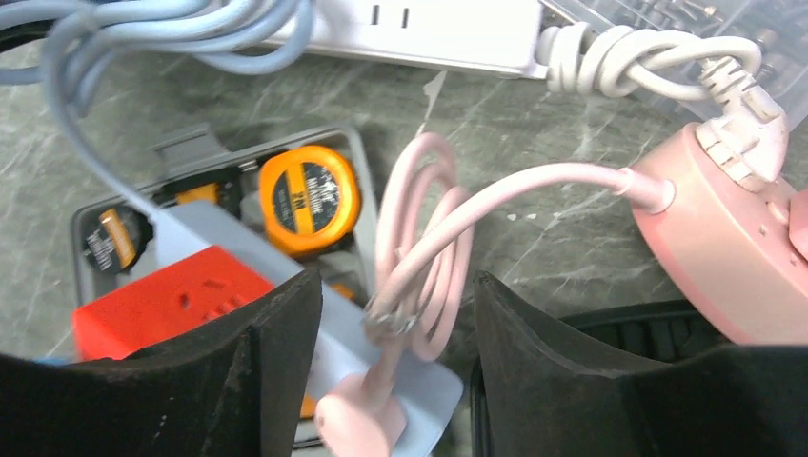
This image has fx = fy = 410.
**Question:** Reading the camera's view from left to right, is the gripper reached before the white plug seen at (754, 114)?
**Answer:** Yes

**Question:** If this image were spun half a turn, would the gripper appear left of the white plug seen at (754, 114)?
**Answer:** No

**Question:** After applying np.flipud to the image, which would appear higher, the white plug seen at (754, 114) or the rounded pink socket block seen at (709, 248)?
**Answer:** The rounded pink socket block

